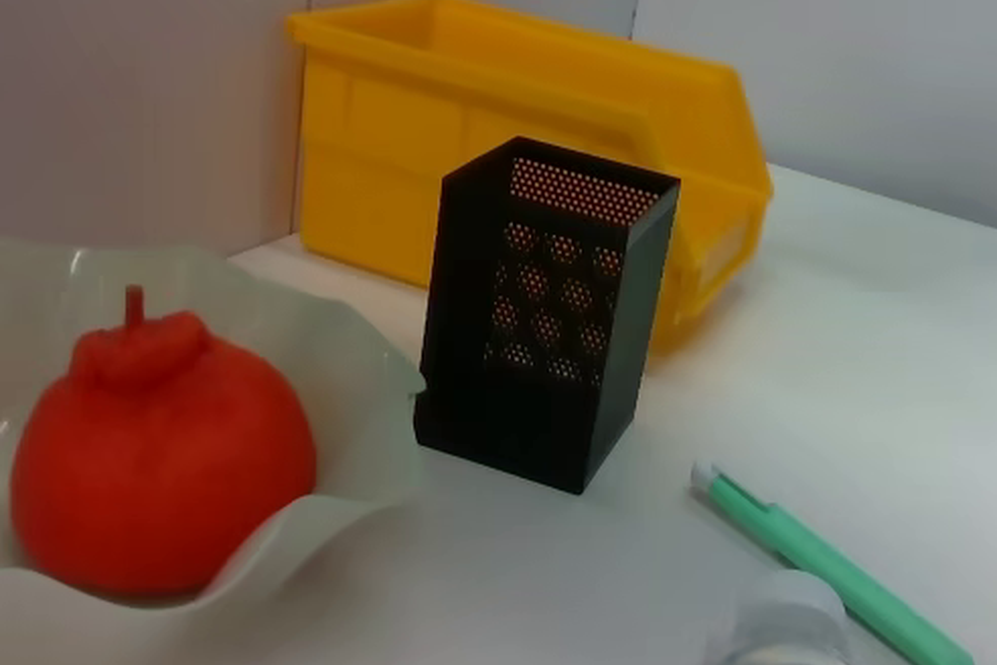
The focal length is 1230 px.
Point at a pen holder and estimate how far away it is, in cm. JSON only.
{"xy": [544, 317], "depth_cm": 44.7}
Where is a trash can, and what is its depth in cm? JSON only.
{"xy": [509, 118], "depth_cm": 55.9}
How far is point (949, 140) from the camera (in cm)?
93.5
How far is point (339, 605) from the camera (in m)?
0.388
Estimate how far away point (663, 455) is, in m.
0.508
